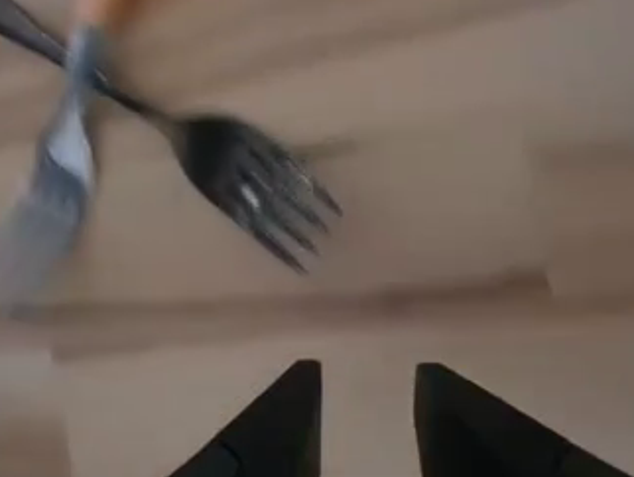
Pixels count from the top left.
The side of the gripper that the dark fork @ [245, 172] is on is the left.
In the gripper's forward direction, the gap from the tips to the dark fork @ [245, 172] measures 0.074 m.
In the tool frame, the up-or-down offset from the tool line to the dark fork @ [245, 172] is 0.025 m up.
